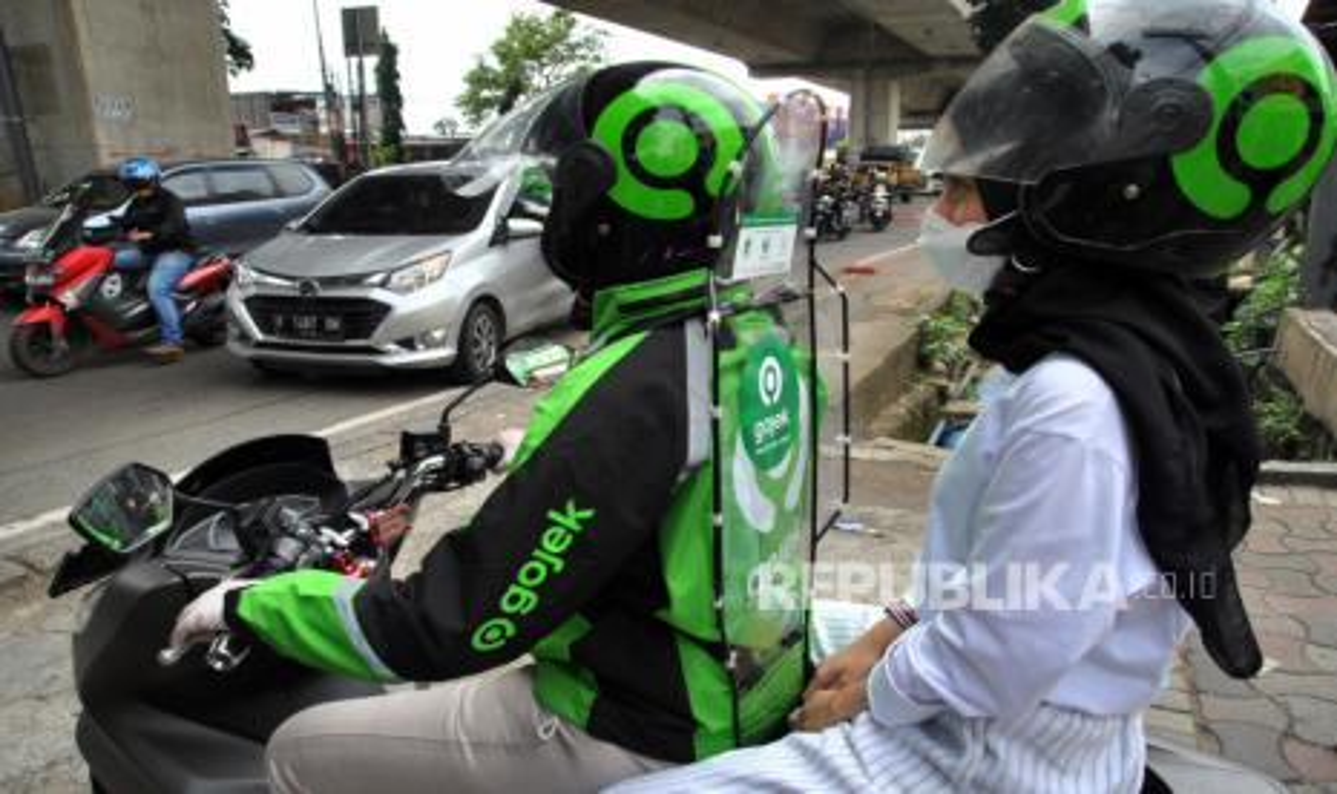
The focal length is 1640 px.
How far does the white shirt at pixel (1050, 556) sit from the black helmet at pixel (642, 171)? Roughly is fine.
Roughly 63 cm
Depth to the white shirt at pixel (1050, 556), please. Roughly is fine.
Roughly 158 cm
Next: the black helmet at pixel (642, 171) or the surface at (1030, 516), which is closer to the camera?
The surface at (1030, 516)
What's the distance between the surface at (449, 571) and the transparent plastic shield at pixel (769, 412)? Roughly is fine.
Roughly 40 cm
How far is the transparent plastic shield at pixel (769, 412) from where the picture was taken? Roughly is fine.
Roughly 186 cm
